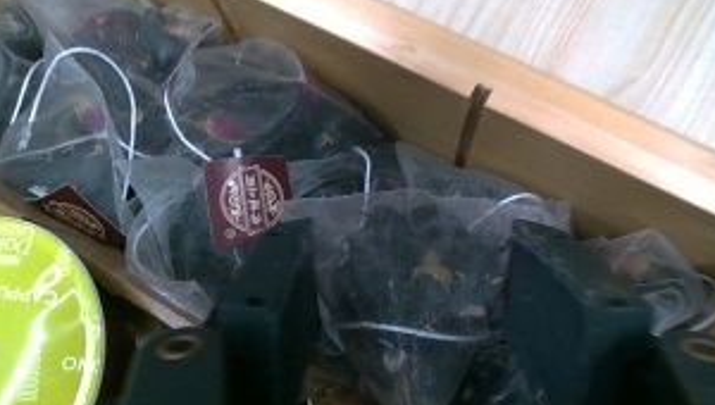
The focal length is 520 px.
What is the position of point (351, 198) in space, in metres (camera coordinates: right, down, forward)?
(-0.001, -0.001, 0.101)

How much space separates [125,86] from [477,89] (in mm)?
87

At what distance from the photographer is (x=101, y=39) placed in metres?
0.133

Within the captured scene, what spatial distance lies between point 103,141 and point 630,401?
0.123 meters

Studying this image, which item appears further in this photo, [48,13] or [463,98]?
[48,13]

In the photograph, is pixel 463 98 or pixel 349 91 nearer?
pixel 463 98

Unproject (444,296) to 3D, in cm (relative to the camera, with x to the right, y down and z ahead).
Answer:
(1.7, 1.9, 10.2)

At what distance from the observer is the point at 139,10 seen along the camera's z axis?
0.463ft

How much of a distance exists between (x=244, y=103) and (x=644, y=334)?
9.6cm

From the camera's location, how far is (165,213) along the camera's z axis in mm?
119

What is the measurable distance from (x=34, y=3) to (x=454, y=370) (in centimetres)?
13.6

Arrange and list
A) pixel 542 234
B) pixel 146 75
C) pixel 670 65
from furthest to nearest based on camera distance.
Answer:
pixel 670 65, pixel 146 75, pixel 542 234

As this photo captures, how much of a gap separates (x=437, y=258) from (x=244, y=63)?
64 millimetres

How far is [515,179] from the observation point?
12.4 centimetres

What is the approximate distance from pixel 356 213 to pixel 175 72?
0.065m

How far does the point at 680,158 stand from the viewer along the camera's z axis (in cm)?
9.8

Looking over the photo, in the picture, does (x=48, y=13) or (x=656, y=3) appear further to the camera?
(x=656, y=3)

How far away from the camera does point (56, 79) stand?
13.0 centimetres

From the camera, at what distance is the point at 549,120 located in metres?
0.103

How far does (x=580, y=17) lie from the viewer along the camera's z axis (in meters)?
0.193

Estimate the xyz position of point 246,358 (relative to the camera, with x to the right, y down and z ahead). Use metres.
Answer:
(-0.015, 0.021, 0.070)

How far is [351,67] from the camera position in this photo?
0.122 metres

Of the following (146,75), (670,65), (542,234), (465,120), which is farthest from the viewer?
(670,65)
